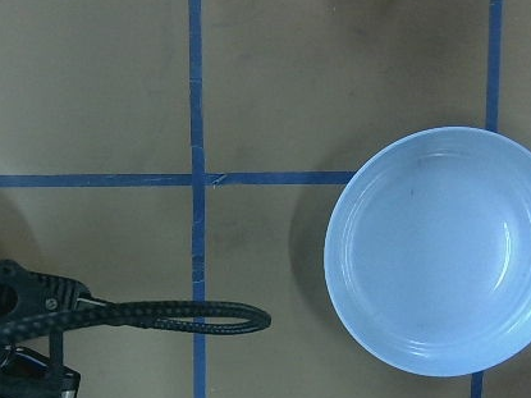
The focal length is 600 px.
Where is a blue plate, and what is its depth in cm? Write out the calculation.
Location: (451, 238)
Edge pixels: (449, 127), (449, 375)
Apparent span = 375 - 127 = 248 px
Physical span ≈ 20.0 cm
Depth = focal length · physical span / apparent span = 600 · 20.0 / 248 = 48.4 cm
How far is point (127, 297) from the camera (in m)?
0.50
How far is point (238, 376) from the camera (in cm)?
50.8
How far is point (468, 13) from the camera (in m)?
0.47
